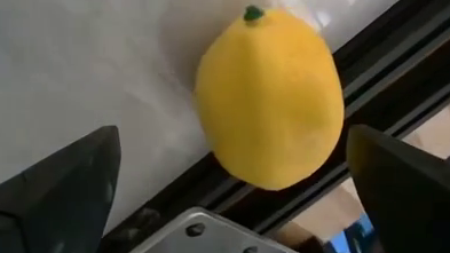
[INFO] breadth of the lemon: 5cm.
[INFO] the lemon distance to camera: 10cm.
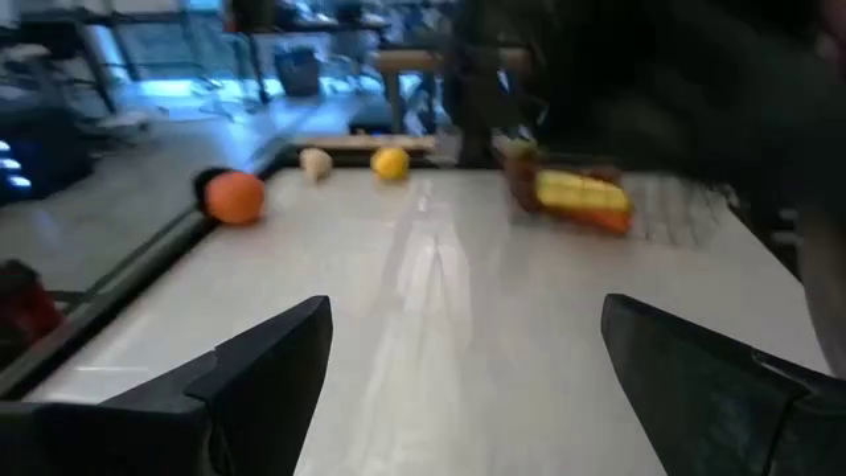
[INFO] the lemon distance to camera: 70cm.
